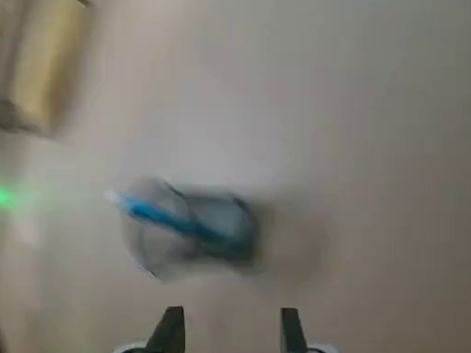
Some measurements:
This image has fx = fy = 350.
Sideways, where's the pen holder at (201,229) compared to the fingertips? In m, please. 0.047 m left
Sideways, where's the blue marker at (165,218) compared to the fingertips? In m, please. 0.081 m left
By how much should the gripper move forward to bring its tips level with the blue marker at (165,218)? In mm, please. approx. 209 mm
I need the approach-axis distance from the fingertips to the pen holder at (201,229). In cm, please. approx. 22.2 cm
